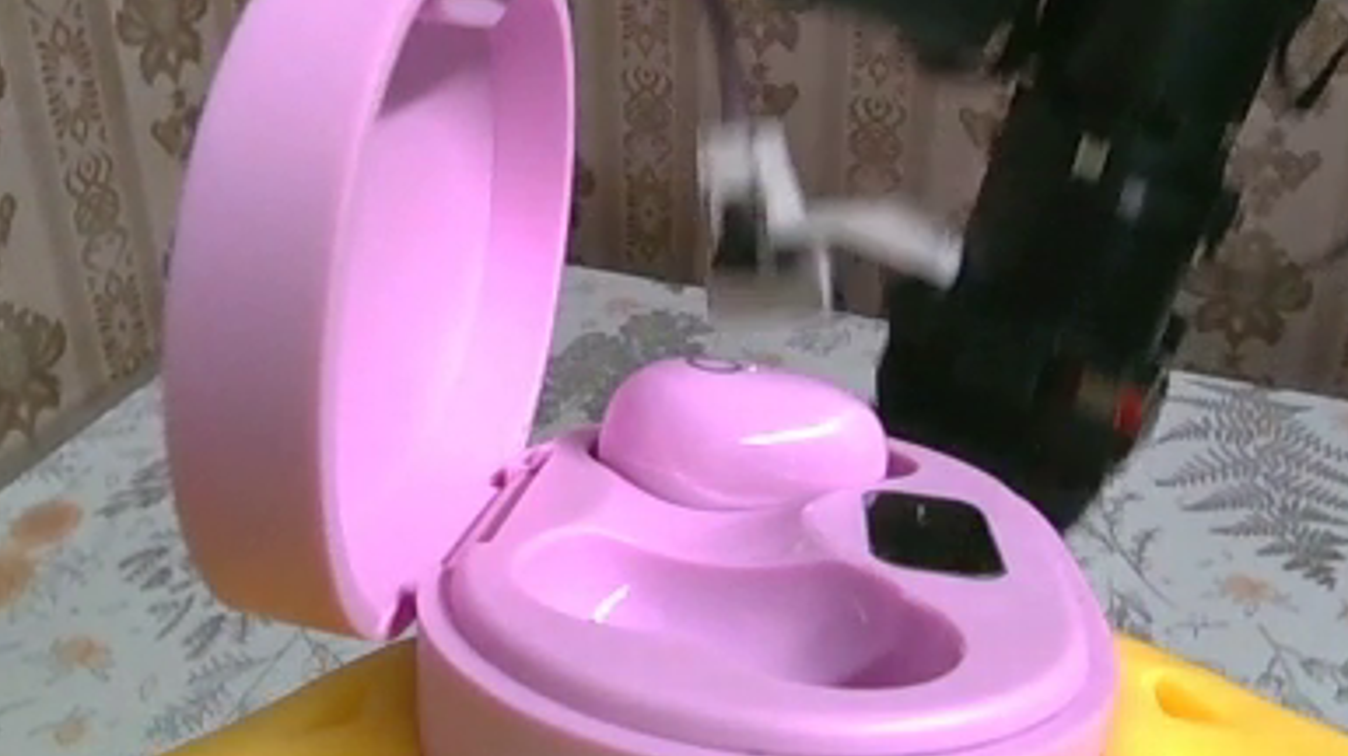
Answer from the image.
**Counting sideways only, which of the earbud near <709, 432> or the lid near <435, 134> sits farther from the left side of the frame?**
the earbud

**Viewed upside down, would the earbud near <709, 432> look lower in the photo than the lid near <435, 134>?**
no

**In a photo editor, should I drag the earbud near <709, 432> left or right to bring it horizontally closer to the lid near <435, 134>?**
left

